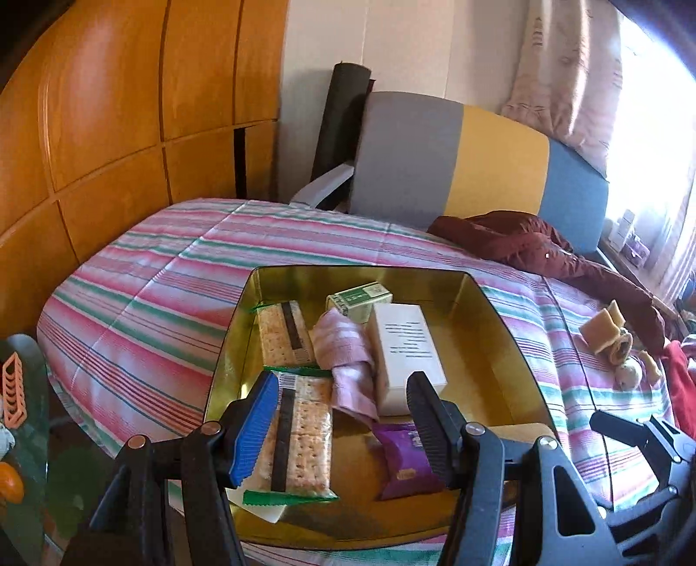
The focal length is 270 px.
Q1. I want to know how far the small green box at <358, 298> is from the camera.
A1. 11 in

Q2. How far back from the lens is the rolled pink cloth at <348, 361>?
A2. 8 in

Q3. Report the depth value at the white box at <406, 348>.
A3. 9 in

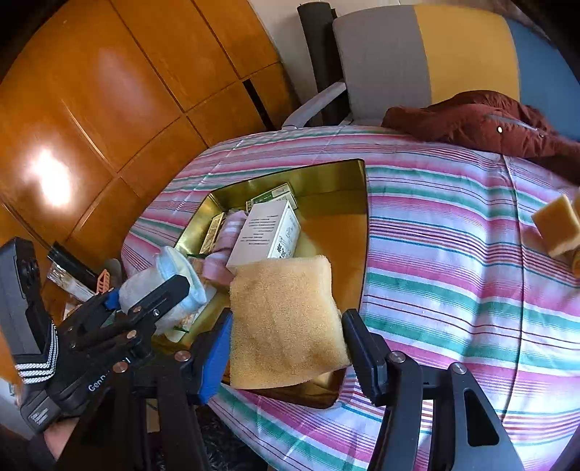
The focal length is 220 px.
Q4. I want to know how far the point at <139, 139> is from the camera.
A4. 25 in

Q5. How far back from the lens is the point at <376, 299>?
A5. 8 in

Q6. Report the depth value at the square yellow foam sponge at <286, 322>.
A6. 4 in

